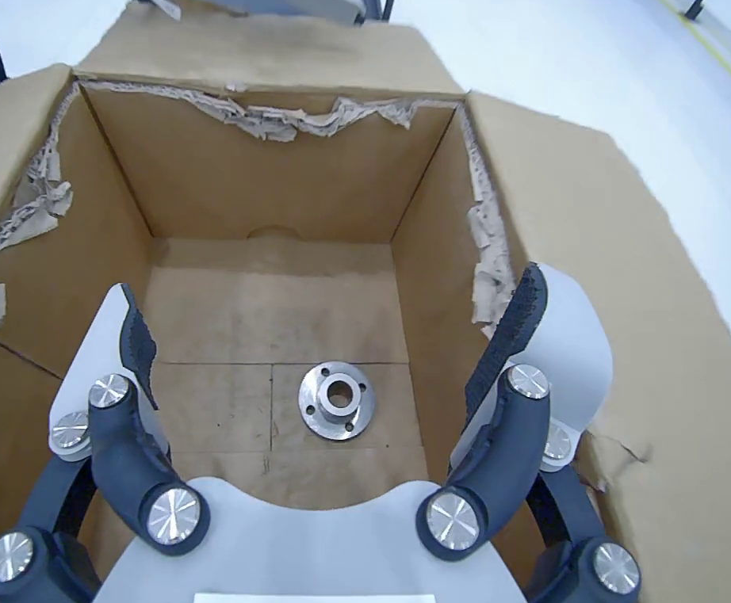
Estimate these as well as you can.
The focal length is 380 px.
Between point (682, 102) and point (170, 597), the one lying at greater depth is point (682, 102).
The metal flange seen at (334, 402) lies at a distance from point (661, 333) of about 203 mm.
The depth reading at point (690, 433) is 156 mm.
